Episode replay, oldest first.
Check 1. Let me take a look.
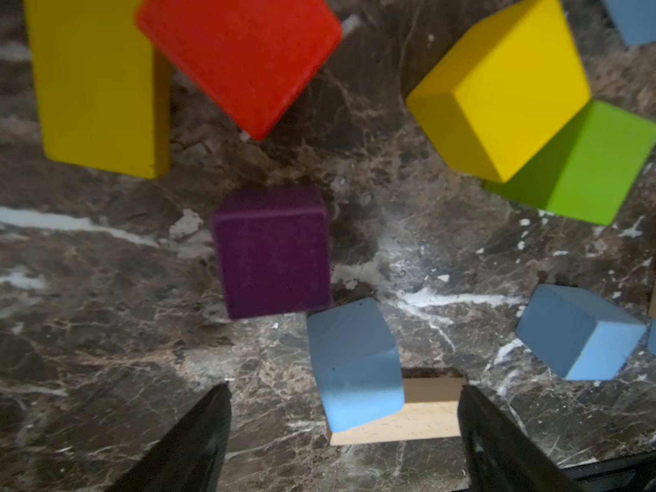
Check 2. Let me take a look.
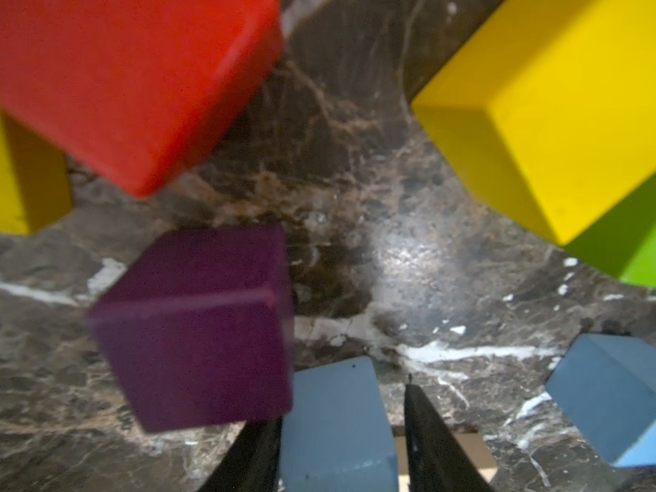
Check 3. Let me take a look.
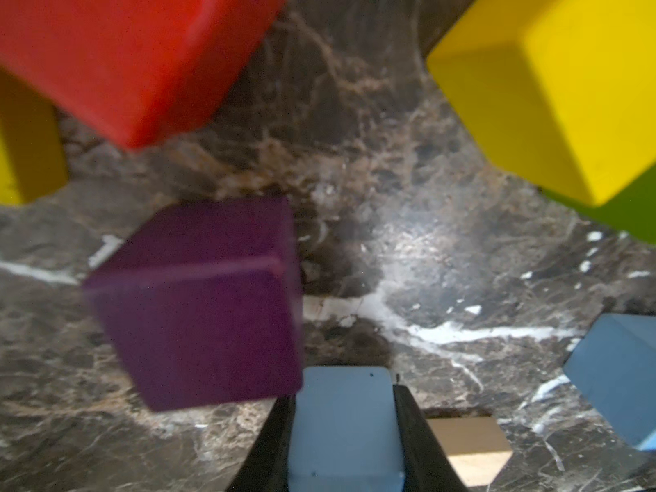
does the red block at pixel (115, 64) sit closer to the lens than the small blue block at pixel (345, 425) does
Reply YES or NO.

YES.

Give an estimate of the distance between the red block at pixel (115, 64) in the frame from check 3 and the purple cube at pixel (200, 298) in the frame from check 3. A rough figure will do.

3 centimeters.

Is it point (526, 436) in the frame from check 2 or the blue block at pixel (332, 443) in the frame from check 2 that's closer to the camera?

The blue block at pixel (332, 443) in the frame from check 2.

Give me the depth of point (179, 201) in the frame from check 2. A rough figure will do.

7 centimeters.

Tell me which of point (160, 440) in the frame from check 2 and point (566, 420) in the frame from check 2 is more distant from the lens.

Point (566, 420) in the frame from check 2.

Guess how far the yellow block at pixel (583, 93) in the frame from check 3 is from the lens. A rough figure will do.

3 centimeters.

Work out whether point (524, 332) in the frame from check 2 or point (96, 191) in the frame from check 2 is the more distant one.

Point (524, 332) in the frame from check 2.

